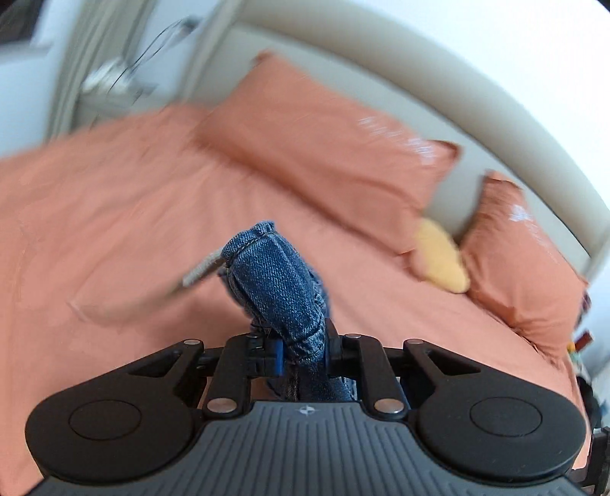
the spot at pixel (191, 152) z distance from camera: 605 mm
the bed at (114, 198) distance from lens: 375 mm
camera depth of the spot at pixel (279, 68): 687 mm
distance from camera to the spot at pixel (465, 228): 842 mm
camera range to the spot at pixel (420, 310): 545 mm
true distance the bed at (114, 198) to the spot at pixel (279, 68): 589 mm
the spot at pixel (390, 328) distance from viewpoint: 461 mm
